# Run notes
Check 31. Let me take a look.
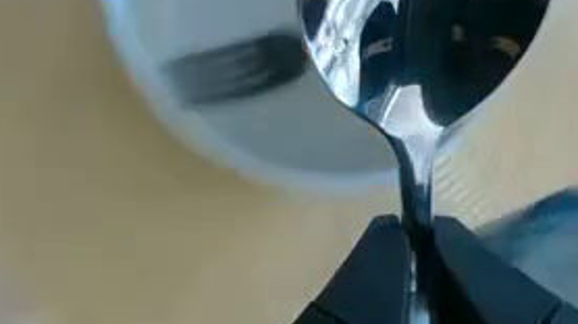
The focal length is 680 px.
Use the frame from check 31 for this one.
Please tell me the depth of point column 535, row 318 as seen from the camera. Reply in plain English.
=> About 70mm.
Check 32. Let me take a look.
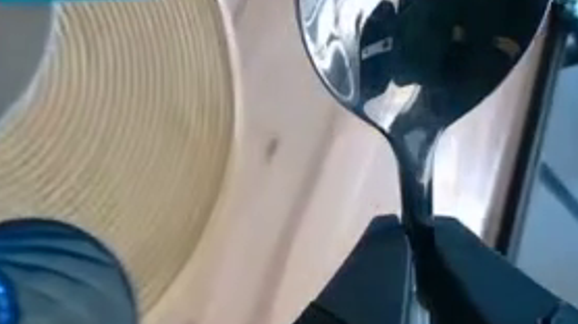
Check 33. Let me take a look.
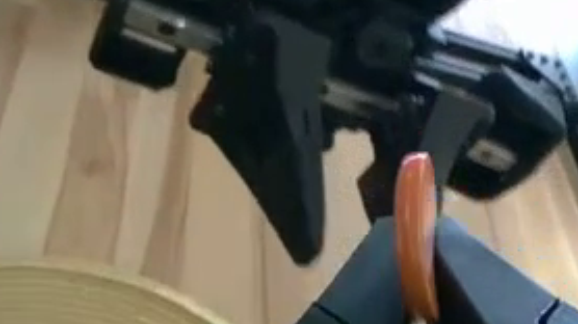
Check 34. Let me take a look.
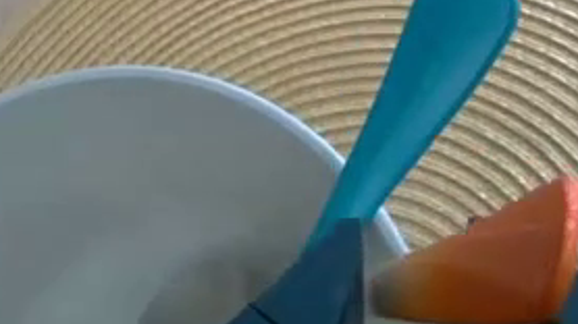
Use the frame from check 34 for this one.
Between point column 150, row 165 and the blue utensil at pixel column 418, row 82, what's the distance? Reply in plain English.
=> That's roughly 98mm.
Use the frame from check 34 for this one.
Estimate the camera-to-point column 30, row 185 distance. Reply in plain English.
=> Roughly 195mm from the viewpoint.
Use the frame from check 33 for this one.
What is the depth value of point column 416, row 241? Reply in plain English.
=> Maybe 86mm.
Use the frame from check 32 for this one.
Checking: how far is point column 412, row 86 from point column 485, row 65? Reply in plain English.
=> Roughly 11mm.
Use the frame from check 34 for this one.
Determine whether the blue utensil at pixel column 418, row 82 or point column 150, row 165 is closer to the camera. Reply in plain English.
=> It looks like the blue utensil at pixel column 418, row 82 is nearer.
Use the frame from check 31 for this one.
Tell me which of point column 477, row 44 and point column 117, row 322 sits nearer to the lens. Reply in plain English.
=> The closer one is point column 477, row 44.
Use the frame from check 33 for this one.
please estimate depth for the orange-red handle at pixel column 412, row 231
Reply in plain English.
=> The orange-red handle at pixel column 412, row 231 sits about 87mm away.
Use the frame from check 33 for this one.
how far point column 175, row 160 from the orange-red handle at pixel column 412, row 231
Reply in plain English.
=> My estimate is 440mm.
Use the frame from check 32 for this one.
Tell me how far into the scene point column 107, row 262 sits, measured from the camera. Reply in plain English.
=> About 285mm.
